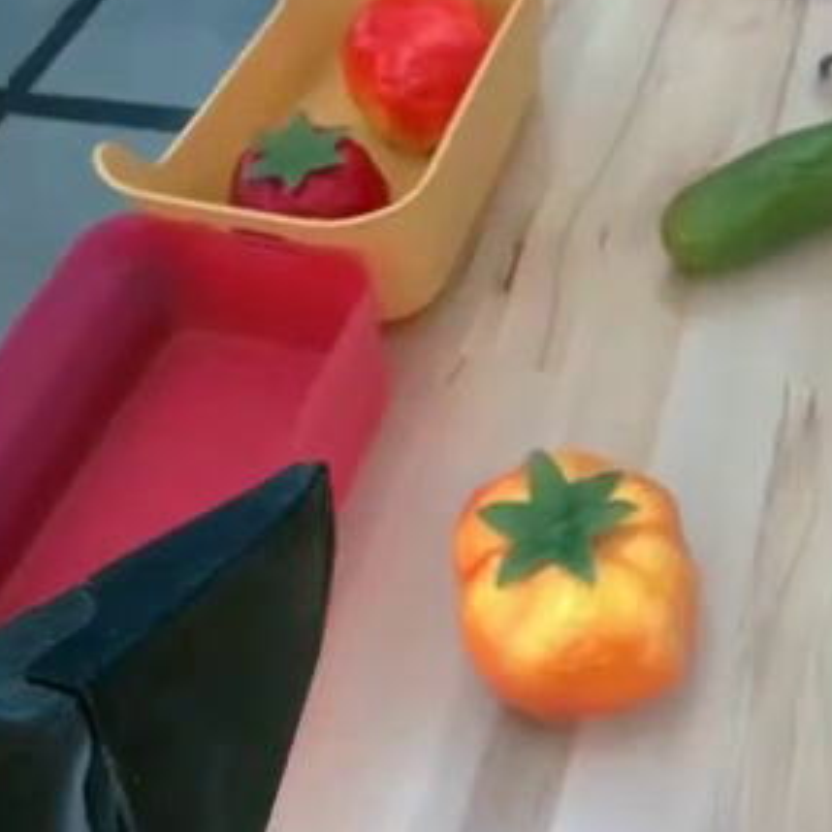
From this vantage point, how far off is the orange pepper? Maybe 26.1 cm.
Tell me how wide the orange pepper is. 6.9 cm or so.
